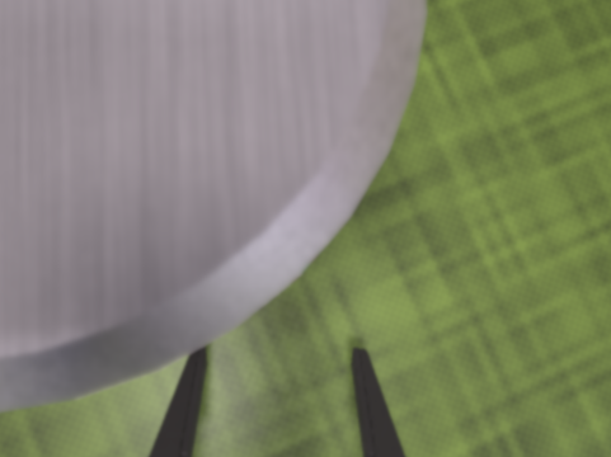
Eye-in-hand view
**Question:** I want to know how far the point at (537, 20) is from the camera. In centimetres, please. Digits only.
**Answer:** 16.7

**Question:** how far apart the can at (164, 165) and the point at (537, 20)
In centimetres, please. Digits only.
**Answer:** 16.3

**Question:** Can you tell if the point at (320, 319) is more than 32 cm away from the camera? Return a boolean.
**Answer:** false

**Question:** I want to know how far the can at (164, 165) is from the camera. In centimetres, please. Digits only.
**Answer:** 3.9

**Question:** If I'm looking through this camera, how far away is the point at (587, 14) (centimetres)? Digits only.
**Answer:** 16.9

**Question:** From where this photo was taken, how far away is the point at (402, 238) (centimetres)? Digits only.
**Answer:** 15.3

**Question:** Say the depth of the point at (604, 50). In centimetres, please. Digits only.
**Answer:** 16.8

